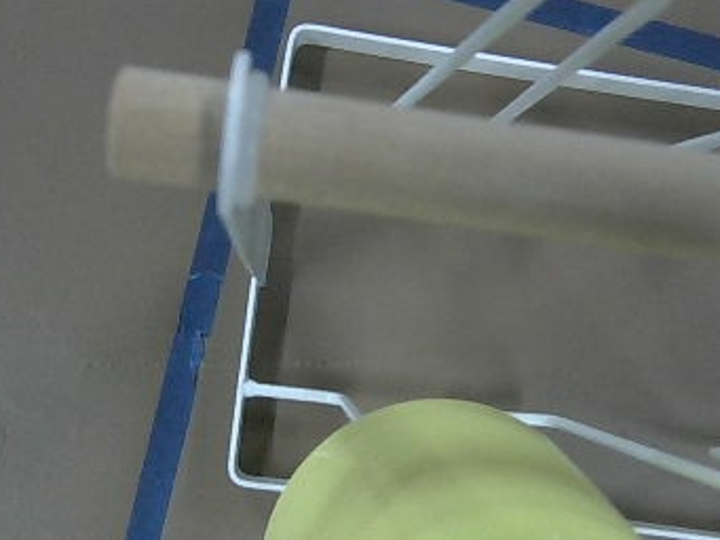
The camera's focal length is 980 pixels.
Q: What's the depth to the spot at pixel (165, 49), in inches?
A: 11 inches
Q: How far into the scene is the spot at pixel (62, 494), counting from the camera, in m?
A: 0.28 metres
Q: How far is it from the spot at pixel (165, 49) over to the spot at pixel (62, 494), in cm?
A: 13 centimetres
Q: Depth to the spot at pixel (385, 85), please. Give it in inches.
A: 11 inches
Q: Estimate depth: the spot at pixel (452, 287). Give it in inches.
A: 11 inches
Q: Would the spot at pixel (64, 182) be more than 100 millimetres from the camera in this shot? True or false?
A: True
